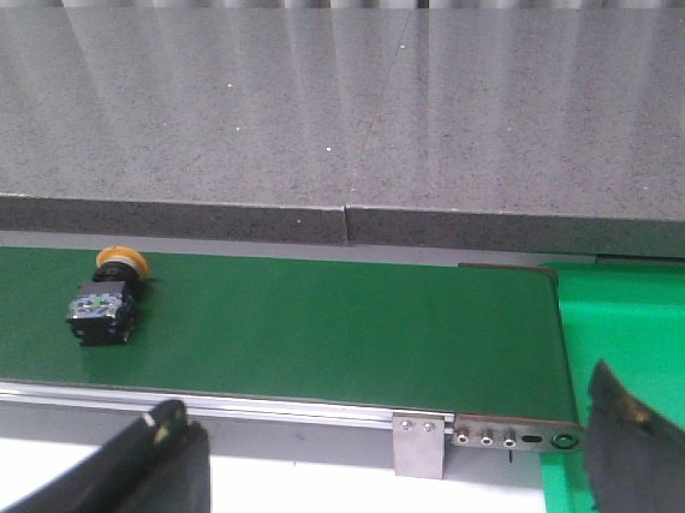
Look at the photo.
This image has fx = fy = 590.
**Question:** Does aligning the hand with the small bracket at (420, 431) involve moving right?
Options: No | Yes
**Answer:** Yes

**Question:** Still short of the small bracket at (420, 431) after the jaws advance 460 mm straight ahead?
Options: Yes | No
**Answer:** No

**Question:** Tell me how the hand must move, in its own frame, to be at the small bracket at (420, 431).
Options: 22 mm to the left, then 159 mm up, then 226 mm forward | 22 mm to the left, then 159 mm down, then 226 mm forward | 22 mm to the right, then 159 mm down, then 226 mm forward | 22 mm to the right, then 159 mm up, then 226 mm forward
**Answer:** 22 mm to the right, then 159 mm down, then 226 mm forward

